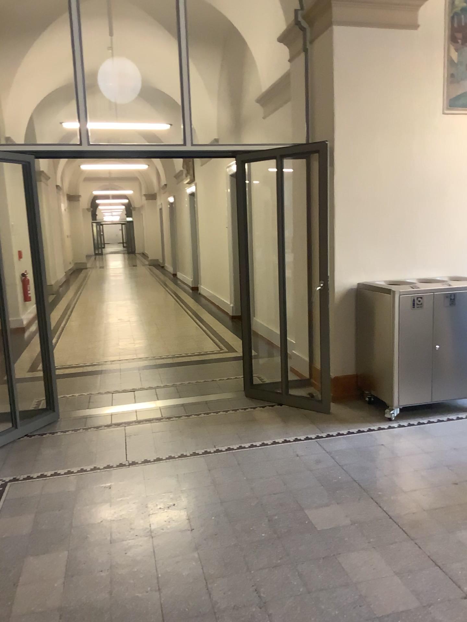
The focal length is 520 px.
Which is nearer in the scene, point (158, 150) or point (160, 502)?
point (160, 502)

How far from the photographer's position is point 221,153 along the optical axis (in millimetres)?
4273

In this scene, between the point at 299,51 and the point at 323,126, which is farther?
the point at 299,51

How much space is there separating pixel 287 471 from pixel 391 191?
2.47 metres

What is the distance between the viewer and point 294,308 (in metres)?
4.99

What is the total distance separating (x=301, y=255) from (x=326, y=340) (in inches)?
35.5

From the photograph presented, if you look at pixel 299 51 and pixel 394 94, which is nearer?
pixel 394 94

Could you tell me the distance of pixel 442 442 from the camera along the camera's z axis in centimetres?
346

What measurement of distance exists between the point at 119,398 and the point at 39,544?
2127 mm

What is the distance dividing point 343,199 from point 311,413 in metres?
1.75

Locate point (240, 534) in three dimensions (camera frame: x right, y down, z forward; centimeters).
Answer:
(4, 114, 255)

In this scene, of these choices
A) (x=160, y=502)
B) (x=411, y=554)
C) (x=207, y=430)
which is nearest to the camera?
(x=411, y=554)

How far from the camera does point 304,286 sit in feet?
15.9

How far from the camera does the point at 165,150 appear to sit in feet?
13.8

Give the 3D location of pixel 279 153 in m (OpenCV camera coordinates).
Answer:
(0.38, -1.20, 4.09)

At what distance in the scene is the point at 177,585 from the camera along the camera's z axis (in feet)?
7.21

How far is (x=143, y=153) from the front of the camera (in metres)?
4.12

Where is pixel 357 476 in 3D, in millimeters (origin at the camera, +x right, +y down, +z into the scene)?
(745, 1025, 3070)

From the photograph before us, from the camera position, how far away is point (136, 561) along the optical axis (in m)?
2.37

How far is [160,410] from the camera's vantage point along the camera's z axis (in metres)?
4.30

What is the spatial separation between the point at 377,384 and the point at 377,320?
52 cm

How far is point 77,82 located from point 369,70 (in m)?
2.31

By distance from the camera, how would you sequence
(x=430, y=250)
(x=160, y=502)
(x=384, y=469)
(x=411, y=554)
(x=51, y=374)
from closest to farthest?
(x=411, y=554)
(x=160, y=502)
(x=384, y=469)
(x=51, y=374)
(x=430, y=250)
